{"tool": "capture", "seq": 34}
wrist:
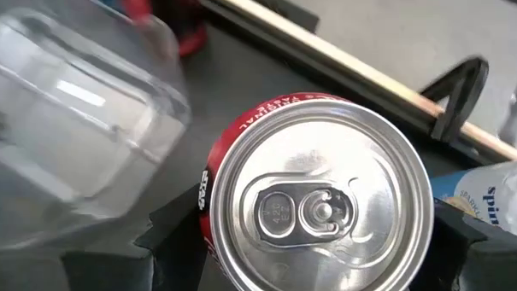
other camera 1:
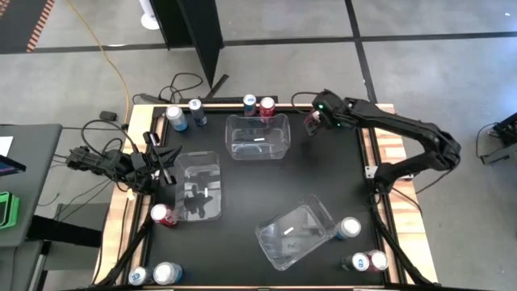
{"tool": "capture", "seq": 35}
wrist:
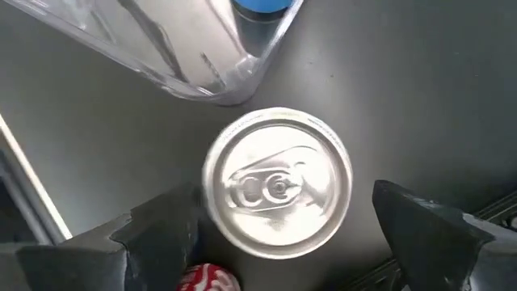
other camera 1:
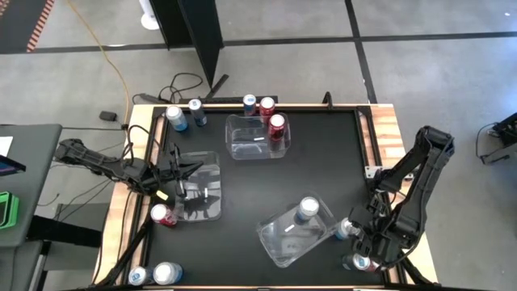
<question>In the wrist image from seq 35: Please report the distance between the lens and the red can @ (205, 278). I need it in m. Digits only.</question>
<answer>0.194</answer>
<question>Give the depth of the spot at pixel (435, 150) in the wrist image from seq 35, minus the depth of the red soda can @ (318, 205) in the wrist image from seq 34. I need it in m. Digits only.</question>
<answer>0.137</answer>
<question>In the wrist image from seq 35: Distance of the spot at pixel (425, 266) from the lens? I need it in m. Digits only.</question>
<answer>0.077</answer>
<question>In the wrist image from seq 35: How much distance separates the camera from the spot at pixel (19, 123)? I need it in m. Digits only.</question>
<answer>0.222</answer>
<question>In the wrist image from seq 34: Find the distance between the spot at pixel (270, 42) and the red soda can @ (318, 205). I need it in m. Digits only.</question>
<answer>0.242</answer>
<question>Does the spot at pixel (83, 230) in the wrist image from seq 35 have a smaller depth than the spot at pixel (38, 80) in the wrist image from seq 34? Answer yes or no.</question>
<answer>yes</answer>
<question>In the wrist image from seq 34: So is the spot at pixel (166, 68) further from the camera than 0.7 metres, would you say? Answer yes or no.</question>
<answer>no</answer>
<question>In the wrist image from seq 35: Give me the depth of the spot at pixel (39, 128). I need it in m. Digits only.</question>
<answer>0.221</answer>
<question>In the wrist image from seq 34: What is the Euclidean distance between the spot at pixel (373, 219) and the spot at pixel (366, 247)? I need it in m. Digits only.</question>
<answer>0.008</answer>
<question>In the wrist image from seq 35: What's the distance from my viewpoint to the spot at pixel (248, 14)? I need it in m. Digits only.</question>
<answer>0.212</answer>
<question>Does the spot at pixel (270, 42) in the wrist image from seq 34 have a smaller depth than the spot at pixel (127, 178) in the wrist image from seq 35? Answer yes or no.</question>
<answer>no</answer>
